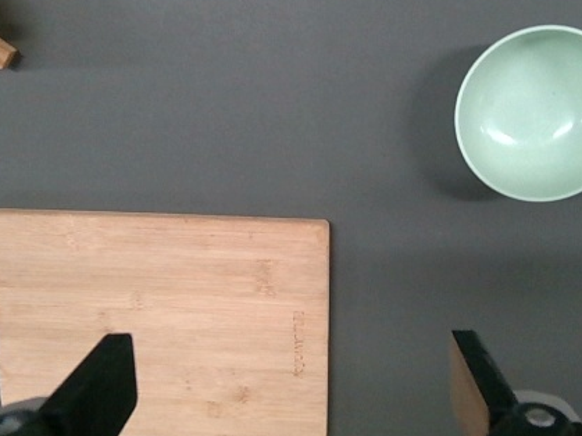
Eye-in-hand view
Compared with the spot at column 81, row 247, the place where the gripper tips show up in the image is lower.
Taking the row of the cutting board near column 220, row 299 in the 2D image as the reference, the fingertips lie below it.
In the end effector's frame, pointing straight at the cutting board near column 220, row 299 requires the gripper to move down.
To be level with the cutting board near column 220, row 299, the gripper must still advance 33.1 cm.
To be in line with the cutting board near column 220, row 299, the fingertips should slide 9.1 cm to the left.
